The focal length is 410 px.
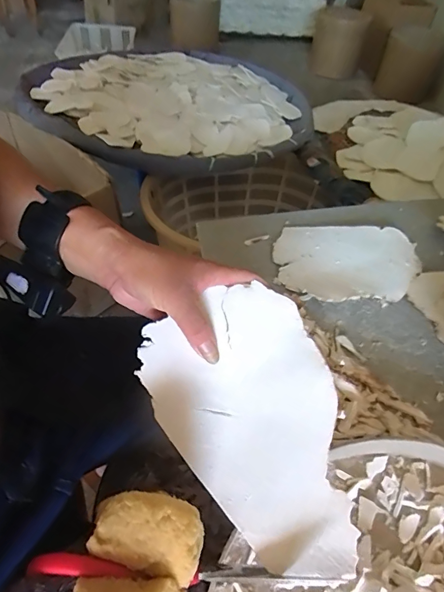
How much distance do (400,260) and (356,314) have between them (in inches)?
4.33

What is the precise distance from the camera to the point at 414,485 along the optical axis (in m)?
0.35

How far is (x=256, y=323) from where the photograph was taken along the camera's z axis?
337 mm

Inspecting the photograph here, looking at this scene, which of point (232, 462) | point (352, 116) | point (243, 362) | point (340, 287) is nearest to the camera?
point (232, 462)

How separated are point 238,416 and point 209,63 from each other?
1.70m

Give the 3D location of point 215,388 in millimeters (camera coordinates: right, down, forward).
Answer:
(-5, 71, 312)

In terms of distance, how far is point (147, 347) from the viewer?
0.32 meters

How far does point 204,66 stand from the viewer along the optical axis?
1603 mm

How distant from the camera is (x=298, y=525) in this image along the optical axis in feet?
0.87

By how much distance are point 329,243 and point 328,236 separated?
0.01 m

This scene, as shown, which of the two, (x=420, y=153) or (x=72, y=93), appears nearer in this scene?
(x=420, y=153)

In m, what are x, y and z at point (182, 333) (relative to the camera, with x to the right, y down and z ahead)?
(-0.032, 0.030, 0.324)

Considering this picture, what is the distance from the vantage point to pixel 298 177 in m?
1.32

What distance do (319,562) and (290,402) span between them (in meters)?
0.10

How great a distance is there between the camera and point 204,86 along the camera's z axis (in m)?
1.43

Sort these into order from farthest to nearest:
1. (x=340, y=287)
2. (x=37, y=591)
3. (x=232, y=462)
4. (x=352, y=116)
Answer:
(x=352, y=116) > (x=340, y=287) > (x=232, y=462) > (x=37, y=591)

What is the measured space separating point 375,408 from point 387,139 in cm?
110.9

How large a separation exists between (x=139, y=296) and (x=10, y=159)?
16.0 centimetres

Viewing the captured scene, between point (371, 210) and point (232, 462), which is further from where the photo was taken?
point (371, 210)

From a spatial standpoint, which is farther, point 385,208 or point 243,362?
point 385,208

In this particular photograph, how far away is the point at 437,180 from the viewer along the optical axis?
3.504 feet

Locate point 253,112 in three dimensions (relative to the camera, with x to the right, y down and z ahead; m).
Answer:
(0.098, -0.579, 1.307)

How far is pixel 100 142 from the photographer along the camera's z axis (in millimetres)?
1060
